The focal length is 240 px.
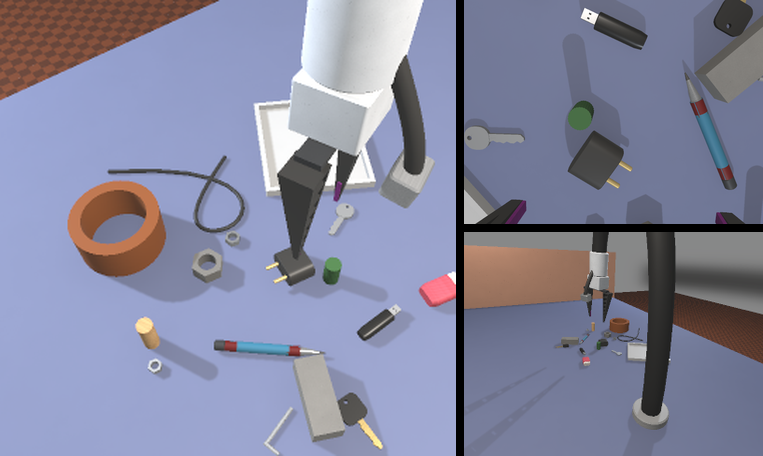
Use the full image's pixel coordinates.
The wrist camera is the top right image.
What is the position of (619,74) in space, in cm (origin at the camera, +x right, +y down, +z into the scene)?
(0.5, -3.2, 20.4)

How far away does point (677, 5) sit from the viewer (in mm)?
194

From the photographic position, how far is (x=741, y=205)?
0.23 meters

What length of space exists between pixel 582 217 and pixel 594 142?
8.7 cm

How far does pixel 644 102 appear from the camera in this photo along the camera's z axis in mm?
209

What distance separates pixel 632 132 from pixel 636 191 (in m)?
0.06

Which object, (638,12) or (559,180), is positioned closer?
(638,12)

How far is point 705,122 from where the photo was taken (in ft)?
0.67

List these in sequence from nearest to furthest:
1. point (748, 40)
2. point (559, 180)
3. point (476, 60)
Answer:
point (748, 40) < point (476, 60) < point (559, 180)

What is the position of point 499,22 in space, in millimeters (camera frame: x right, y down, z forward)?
(-91, -72, 193)

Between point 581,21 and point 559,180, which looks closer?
point 581,21

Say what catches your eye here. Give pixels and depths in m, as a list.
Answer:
- key [486, 137]: 0.208 m
- pen [710, 136]: 0.205 m
- plug [597, 161]: 0.194 m
- cap [581, 115]: 0.179 m
- block [735, 64]: 0.180 m

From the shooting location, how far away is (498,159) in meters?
0.22

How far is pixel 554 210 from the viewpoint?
0.23m

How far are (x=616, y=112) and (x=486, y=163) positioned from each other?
4.96 inches

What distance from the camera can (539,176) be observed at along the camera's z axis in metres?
0.22

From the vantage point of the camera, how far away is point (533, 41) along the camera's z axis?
19.7 centimetres

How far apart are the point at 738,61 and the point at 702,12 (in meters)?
0.05
